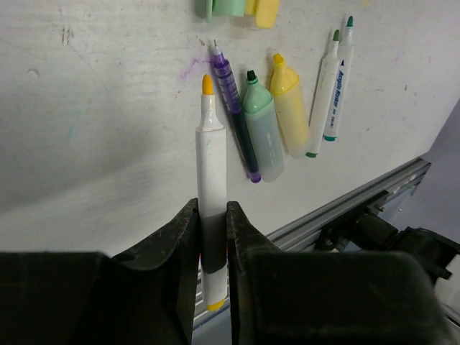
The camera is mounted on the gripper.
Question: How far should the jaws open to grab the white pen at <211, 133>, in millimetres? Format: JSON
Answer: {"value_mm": 12}

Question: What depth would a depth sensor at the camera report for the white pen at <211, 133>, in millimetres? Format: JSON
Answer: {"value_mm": 109}

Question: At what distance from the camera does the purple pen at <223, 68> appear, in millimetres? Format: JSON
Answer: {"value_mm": 160}

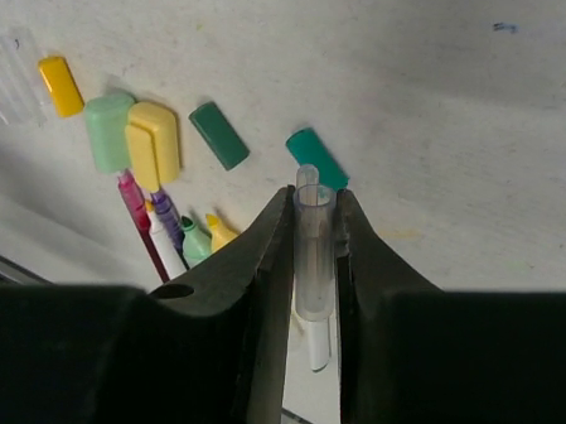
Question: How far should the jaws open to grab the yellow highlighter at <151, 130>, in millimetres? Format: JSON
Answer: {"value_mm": 23}

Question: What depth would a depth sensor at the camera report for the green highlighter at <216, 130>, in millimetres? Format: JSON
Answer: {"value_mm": 221}

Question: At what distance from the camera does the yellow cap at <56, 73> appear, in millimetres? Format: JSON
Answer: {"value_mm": 247}

